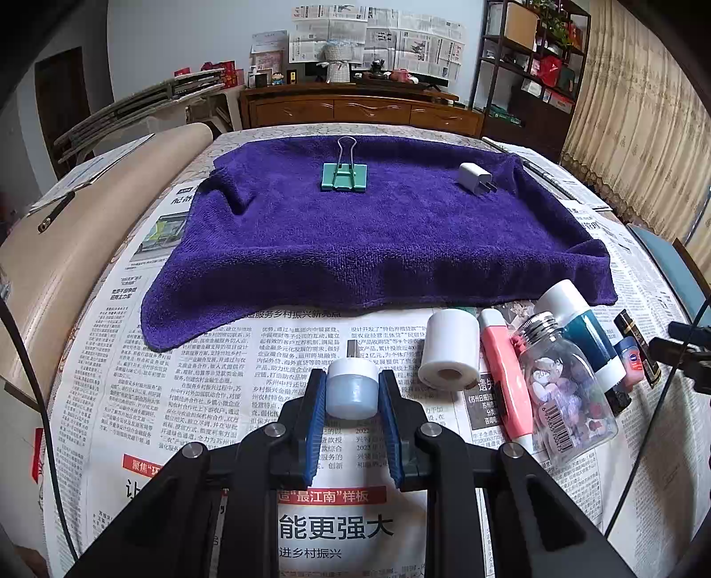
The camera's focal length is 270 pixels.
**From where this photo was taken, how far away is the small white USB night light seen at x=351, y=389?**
10.4 cm.

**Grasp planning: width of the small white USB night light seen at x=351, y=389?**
2.1 cm.

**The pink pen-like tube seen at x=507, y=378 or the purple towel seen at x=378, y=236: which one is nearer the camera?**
The pink pen-like tube.

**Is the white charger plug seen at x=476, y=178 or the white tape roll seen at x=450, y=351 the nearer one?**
The white tape roll.

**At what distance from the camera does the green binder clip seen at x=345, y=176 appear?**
23.2 cm.

